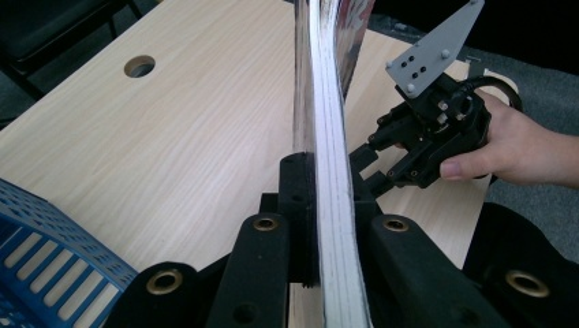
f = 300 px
Give me the depth of pixel 215,81. -> approximately 44.6 cm
Check whether the distance from the camera to pixel 444,26 exceeds 12 cm. -> yes
Checking: how far is pixel 56,309 from my camera right now? -> approximately 30.4 cm
How far is pixel 133,129 from where the picture was taken? -> approximately 41.0 cm
i need the depth for pixel 104,227 -> approximately 34.4 cm
How far does the camera sit from pixel 17,112? -> approximately 132.3 cm
